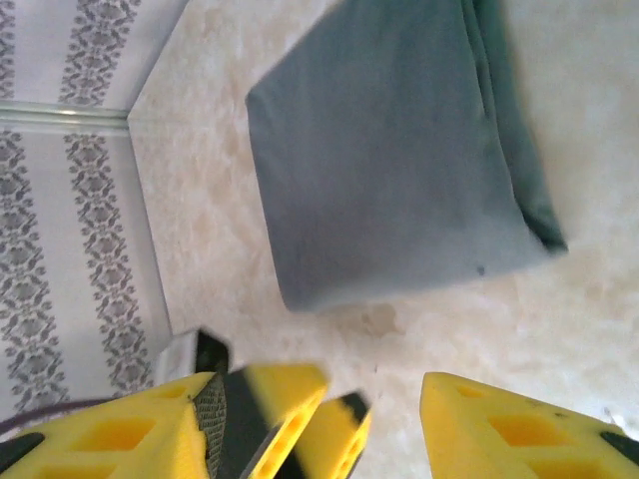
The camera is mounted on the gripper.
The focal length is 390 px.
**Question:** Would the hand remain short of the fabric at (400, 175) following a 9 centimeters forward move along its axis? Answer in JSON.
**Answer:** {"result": true}

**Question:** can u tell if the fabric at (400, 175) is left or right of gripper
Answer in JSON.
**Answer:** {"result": "right"}

